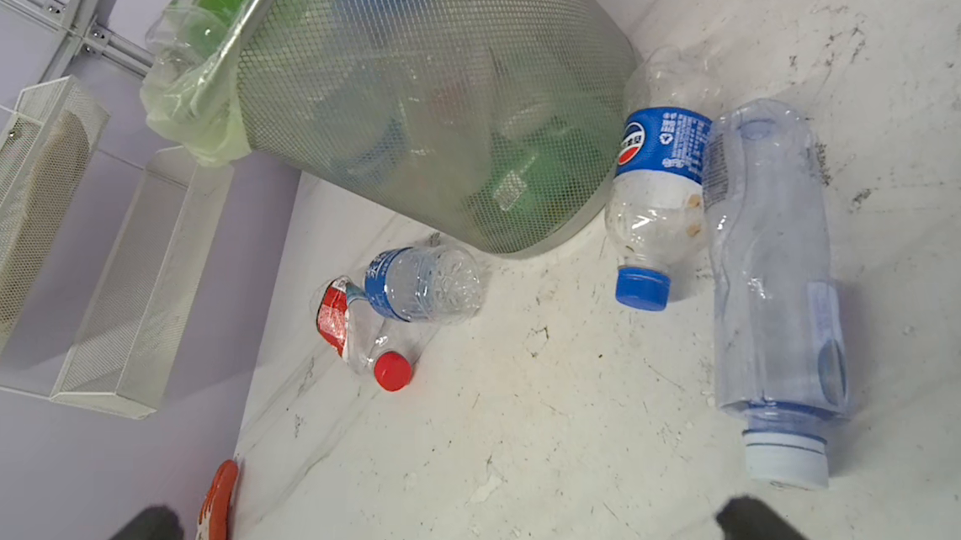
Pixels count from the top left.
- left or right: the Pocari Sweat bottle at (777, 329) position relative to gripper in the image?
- right
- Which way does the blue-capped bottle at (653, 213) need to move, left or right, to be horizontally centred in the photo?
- left
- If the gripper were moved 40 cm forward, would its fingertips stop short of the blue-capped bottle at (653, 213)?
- no
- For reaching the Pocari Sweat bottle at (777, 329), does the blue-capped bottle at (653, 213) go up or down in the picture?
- down
